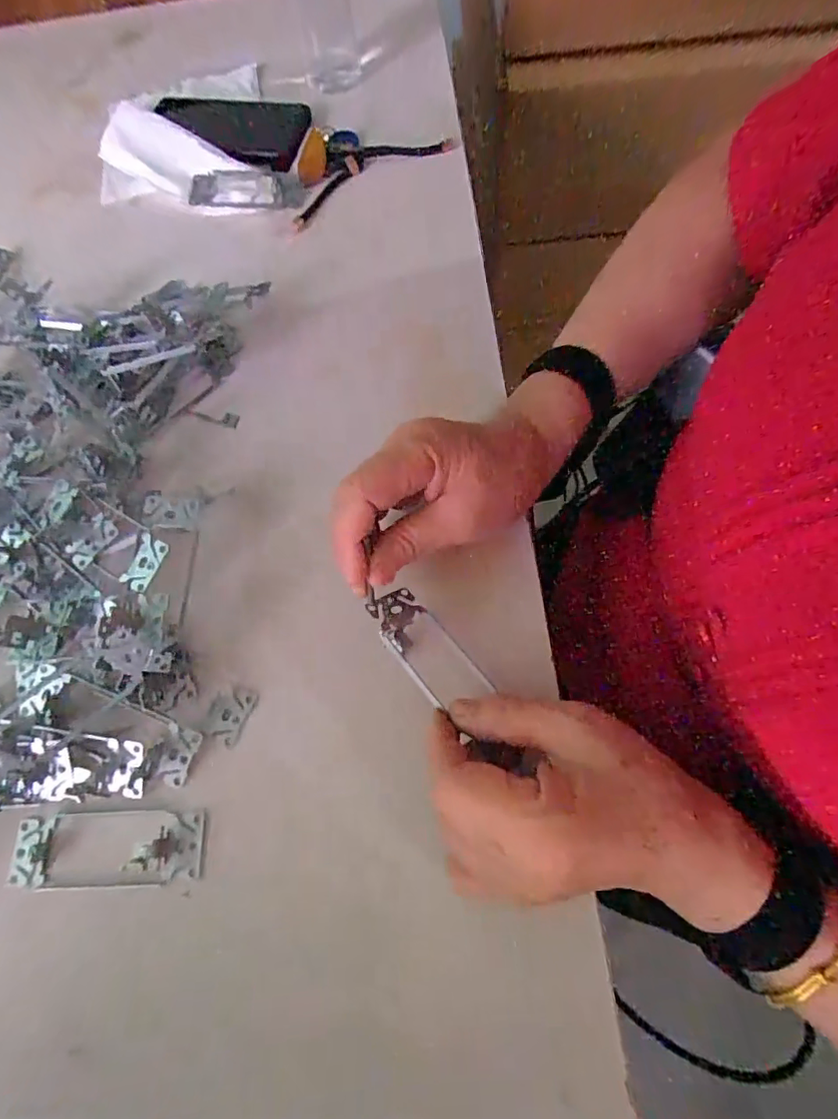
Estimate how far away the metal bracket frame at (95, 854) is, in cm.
28.4
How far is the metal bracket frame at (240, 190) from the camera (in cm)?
49.2
